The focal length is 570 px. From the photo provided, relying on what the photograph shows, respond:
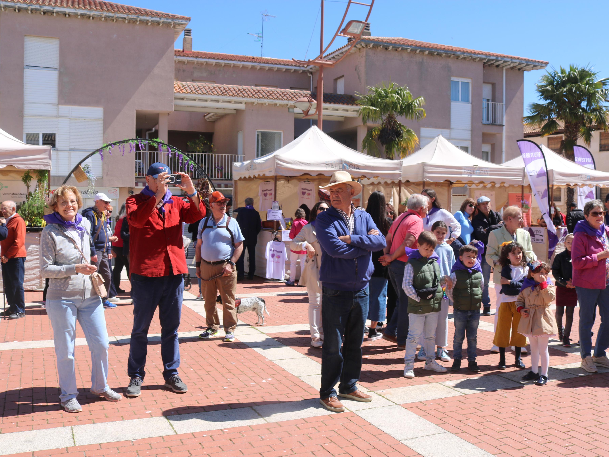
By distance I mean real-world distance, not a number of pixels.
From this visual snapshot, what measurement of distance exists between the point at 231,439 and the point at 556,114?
1070 inches

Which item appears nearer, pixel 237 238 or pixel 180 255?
pixel 180 255

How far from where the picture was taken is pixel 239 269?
44.3ft

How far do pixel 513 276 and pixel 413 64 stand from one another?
73.2ft

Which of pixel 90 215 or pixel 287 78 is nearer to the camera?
pixel 90 215

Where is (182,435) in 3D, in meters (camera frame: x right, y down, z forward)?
(-0.90, 1.52, 4.19)

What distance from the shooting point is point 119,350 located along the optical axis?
669 cm

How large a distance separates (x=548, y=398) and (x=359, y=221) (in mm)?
2402

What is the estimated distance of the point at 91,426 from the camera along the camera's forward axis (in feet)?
14.2

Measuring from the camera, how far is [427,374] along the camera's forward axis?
5.88 meters

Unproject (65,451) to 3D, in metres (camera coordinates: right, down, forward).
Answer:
(-1.63, 1.52, 3.89)

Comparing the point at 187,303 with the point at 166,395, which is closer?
the point at 166,395

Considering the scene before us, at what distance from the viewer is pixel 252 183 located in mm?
16090

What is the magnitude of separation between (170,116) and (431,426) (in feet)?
83.9

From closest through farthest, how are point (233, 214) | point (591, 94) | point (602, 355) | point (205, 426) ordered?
point (205, 426) < point (602, 355) < point (233, 214) < point (591, 94)

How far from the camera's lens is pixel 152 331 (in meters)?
7.62

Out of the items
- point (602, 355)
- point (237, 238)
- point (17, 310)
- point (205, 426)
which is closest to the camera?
point (205, 426)

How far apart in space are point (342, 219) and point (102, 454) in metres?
2.50

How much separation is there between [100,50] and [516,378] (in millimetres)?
21163

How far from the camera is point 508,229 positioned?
6840mm

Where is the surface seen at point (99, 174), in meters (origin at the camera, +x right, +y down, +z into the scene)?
(-8.13, -2.14, 22.63)

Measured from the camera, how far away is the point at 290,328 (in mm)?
8041

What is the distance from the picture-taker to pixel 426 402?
16.4ft
